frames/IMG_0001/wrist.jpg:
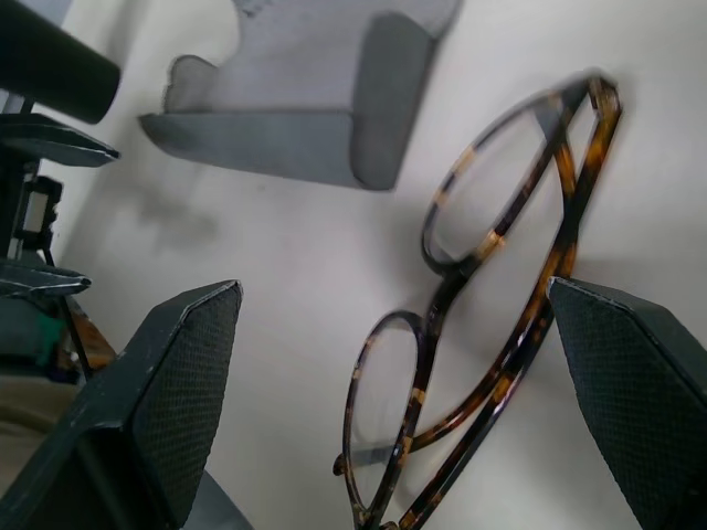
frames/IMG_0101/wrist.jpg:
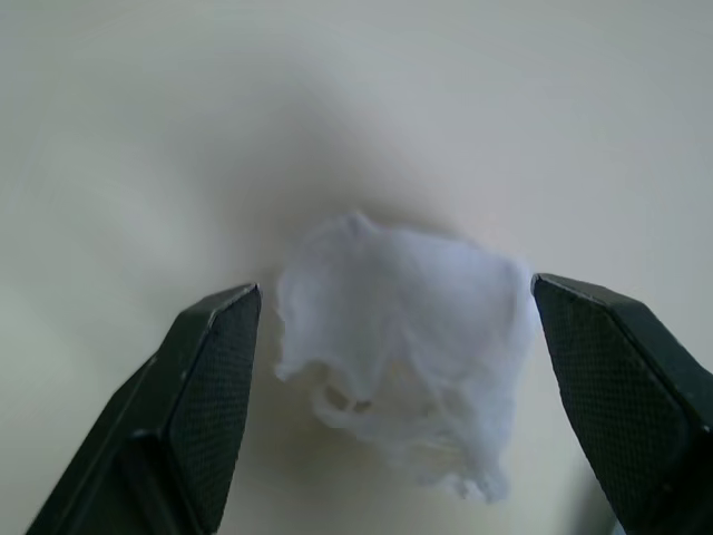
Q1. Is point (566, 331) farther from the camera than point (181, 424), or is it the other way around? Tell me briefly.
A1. point (566, 331)

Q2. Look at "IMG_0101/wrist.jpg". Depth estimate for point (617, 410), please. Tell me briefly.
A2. Its depth is about 69mm.

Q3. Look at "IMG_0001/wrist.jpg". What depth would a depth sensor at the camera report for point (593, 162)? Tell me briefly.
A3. It's roughly 110mm from the lens.

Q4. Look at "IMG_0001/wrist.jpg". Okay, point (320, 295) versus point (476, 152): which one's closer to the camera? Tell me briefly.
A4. That's point (476, 152).

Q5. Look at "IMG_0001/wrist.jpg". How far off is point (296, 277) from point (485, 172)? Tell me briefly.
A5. Just about 83mm.

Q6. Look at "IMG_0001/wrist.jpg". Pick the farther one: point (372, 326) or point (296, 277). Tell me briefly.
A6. That's point (296, 277).

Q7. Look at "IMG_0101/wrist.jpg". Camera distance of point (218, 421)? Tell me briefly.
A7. 72mm.

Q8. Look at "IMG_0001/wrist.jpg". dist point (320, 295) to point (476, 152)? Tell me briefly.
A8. Looks like 74mm.

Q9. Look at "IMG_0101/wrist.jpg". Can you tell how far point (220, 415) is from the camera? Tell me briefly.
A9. 73mm from the camera.

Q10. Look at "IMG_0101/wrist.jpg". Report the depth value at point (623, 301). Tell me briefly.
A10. Point (623, 301) sits about 73mm away.

